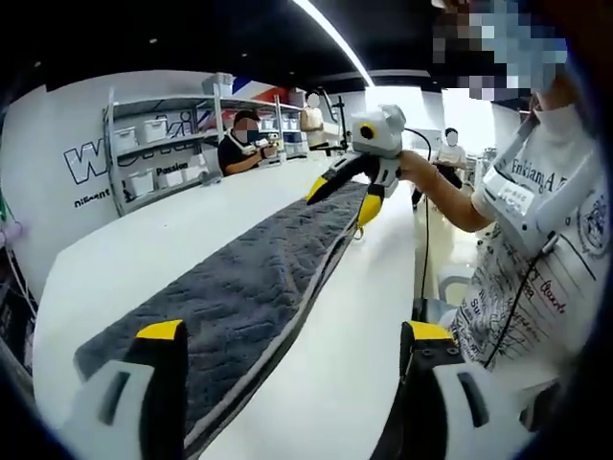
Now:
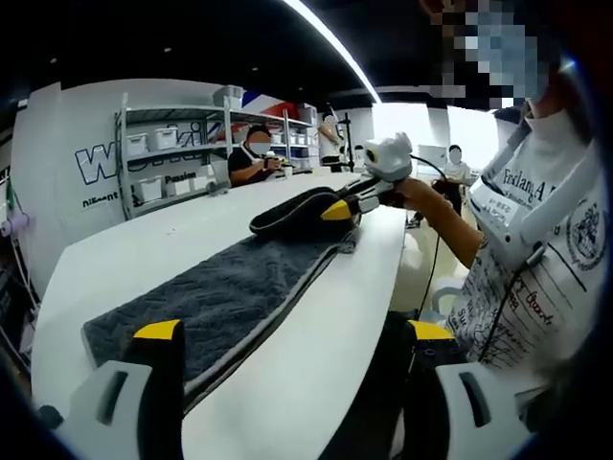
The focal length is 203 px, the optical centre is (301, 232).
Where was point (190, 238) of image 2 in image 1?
[183, 234]
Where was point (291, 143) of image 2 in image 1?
[284, 128]
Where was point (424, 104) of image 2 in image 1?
[418, 88]
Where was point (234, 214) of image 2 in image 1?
[228, 204]
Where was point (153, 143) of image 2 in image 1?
[143, 136]
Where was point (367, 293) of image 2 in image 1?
[387, 295]
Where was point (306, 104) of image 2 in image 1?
[297, 89]
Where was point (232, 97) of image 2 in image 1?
[221, 84]
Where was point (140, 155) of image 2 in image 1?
[130, 149]
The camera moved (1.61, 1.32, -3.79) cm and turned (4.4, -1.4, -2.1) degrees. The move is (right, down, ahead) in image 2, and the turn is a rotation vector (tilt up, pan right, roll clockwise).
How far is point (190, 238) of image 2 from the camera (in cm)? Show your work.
Match in image 1: (183, 234)
Lens distortion: too large to triangulate
Estimated depth: about 46.5 cm
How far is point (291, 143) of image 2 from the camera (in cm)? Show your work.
Match in image 1: (284, 128)
Lens distortion: too large to triangulate
Estimated depth: about 414.4 cm
